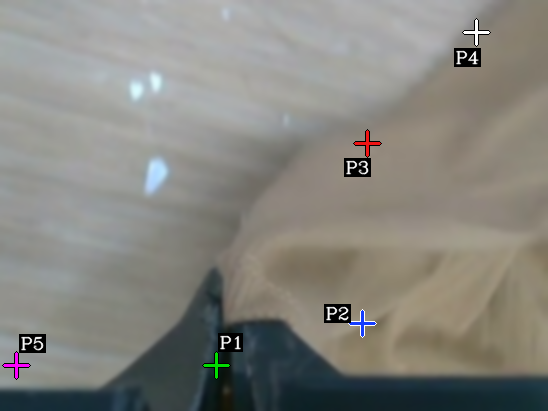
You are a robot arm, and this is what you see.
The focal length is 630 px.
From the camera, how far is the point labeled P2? 27.2cm
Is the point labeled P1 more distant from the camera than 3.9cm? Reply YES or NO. YES
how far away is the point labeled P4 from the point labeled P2 18.7cm
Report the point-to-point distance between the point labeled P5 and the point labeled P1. 19.2cm
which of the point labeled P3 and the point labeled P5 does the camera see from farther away the point labeled P3
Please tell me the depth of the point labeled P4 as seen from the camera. 35.8cm
